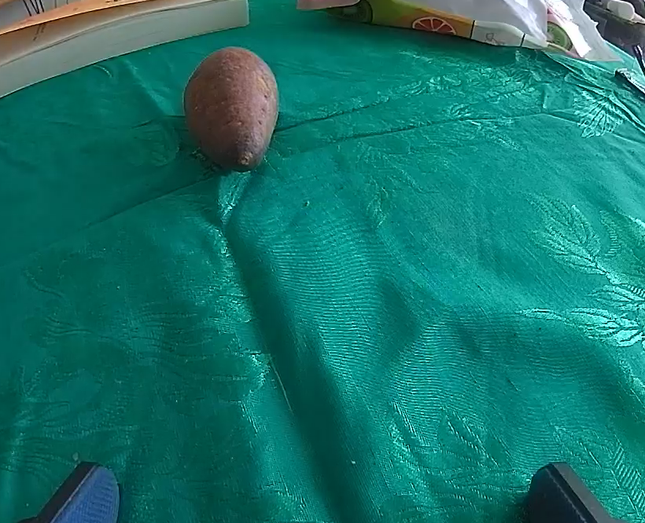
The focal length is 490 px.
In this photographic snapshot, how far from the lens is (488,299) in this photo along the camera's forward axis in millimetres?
146

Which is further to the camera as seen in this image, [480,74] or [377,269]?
[480,74]

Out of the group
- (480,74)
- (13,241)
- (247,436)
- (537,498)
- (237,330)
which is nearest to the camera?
(537,498)

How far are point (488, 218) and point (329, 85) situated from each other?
0.121 meters

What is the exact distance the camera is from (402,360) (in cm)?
13.1

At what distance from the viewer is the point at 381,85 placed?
0.248 m

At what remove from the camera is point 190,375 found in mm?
128

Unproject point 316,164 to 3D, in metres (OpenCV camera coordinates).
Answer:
(-0.002, -0.040, 0.195)

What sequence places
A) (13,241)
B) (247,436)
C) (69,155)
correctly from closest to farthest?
(247,436), (13,241), (69,155)

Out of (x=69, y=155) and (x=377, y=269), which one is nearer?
(x=377, y=269)

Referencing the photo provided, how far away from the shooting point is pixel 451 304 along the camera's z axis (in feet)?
0.476

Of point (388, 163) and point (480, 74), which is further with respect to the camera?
point (480, 74)

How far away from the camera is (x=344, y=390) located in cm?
12.5

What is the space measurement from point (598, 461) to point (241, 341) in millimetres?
106

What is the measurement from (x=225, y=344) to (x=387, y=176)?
0.312ft

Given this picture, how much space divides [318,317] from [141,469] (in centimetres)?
6.6

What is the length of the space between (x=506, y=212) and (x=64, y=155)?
20.1 centimetres

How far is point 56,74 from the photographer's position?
285 mm

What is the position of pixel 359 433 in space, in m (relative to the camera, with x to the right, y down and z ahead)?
(0.009, 0.043, 0.116)

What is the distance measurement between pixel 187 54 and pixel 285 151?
142 millimetres

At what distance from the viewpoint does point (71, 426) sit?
116mm

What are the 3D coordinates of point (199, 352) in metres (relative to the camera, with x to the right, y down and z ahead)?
(-0.035, 0.026, 0.133)

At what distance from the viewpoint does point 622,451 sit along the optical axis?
4.30 inches
